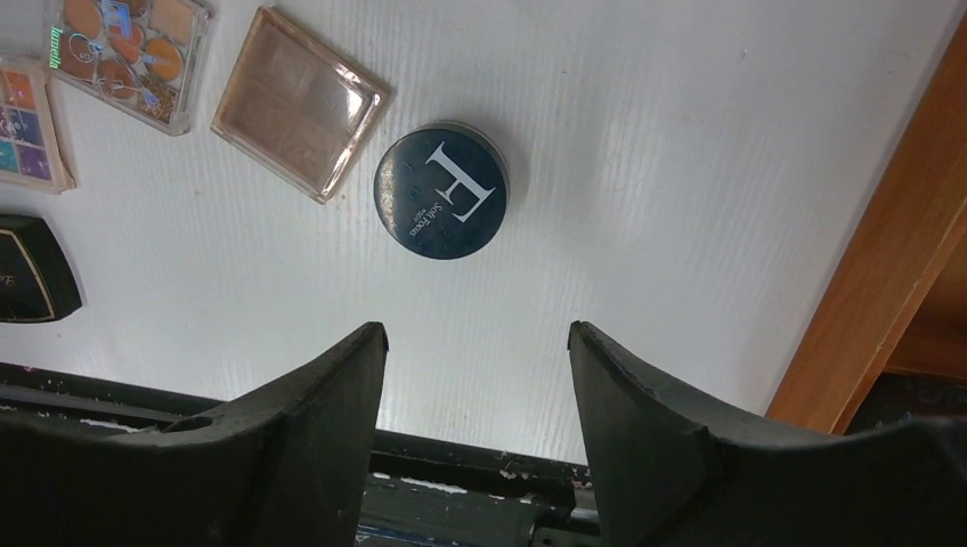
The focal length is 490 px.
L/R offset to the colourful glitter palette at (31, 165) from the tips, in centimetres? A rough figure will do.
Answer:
Left: 25 cm.
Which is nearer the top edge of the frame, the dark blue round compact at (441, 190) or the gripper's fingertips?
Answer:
The dark blue round compact at (441, 190).
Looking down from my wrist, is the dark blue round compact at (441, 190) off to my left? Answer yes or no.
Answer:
Yes.
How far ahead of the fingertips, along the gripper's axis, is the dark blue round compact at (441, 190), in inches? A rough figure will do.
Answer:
4 in.
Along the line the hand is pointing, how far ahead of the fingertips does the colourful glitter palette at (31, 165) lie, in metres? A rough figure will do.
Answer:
0.14 m.
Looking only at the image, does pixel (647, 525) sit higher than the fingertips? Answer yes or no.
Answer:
No.
